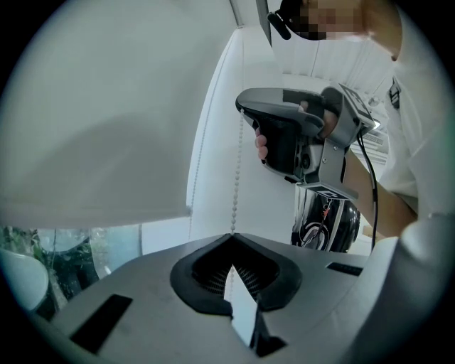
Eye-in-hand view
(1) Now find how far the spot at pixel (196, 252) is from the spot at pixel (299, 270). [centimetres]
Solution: ~6.7 cm.
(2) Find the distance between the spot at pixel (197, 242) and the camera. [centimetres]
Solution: ~8.2 cm.
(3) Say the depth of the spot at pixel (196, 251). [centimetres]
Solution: ~6.9 cm.
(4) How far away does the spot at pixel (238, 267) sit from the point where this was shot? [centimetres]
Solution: ~8.8 cm.
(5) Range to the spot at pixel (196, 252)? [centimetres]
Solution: ~6.7 cm.
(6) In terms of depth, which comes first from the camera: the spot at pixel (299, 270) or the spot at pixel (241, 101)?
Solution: The spot at pixel (299, 270).
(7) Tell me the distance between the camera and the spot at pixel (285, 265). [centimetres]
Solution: ~5.1 cm.
